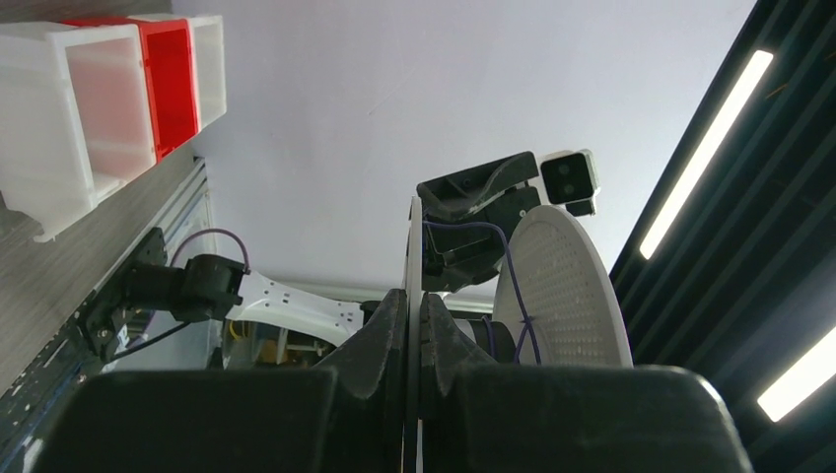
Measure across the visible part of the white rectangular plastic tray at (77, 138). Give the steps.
Physical size ≈ 15.6 cm
Edges: (77, 29), (77, 220)
Apparent size = 220 − 29 = 191 px
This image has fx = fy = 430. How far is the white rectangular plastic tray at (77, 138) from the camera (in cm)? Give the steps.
Distance from the camera = focal length × physical size / apparent size = 430 × 15.6 / 191 = 35.1 cm
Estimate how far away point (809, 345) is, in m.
1.82
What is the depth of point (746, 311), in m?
2.11
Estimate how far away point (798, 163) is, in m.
1.95
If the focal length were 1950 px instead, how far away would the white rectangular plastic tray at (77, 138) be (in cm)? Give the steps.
Distance from the camera = focal length × physical size / apparent size = 1950 × 15.6 / 191 = 159.3 cm
